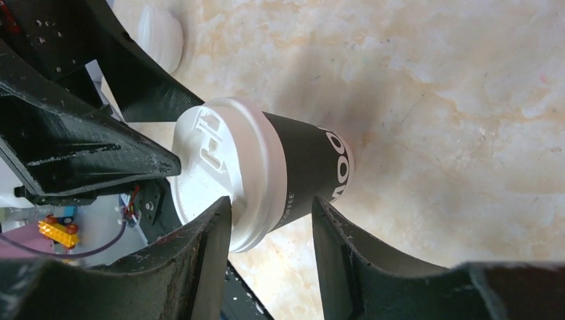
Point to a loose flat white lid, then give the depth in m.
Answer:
(161, 35), 0.374 m

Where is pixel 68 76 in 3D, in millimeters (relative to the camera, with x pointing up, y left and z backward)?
(55, 142, -193)

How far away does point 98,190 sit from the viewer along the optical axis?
0.445 metres

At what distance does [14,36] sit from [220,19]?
0.722ft

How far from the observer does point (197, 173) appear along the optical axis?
0.566ft

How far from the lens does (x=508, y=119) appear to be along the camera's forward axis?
0.170m

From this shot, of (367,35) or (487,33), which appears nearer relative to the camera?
(487,33)

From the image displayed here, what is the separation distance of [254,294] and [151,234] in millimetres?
235

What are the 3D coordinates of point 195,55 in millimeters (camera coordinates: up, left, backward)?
(134, 113, -381)

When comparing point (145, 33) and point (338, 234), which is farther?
point (145, 33)

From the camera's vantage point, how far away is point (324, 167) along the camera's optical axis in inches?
7.68

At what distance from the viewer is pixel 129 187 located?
480 mm

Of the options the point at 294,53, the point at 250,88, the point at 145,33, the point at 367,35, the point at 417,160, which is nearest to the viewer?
the point at 417,160

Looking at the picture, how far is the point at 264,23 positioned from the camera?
11.69 inches

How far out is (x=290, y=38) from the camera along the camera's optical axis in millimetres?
275

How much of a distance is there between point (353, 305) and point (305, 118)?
0.680 feet

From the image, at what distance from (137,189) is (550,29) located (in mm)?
514

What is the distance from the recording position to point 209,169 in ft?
0.541
